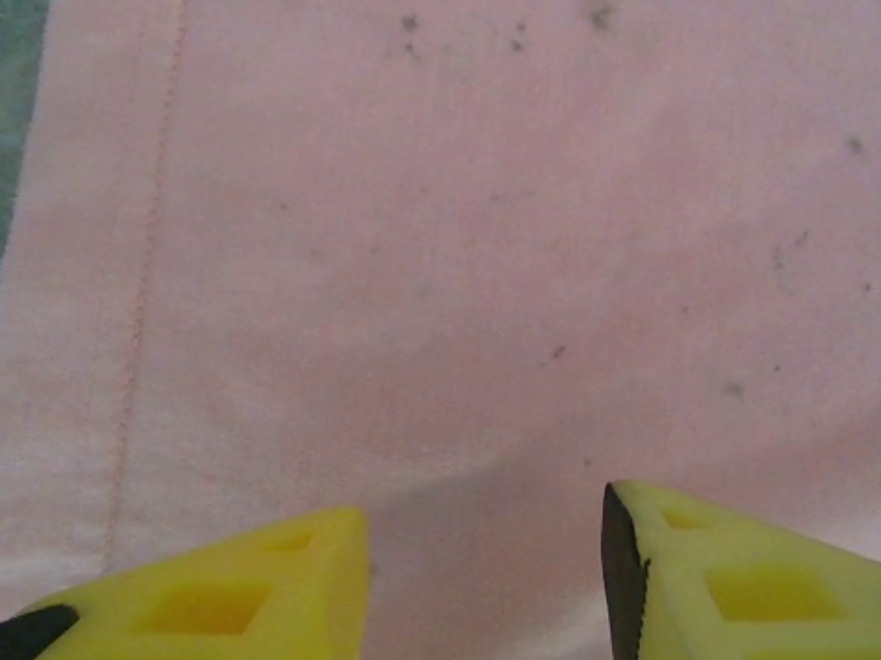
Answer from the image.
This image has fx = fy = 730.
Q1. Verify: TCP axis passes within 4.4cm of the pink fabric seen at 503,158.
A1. Yes.

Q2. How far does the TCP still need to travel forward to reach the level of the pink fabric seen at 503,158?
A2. Around 5.5cm forward.

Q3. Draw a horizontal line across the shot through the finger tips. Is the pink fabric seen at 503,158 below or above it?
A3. The pink fabric seen at 503,158 appears above the finger tips in the shot.

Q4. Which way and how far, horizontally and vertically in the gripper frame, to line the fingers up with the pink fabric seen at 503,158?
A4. It's 0.3cm right and 3.0cm up in the gripper's frame.

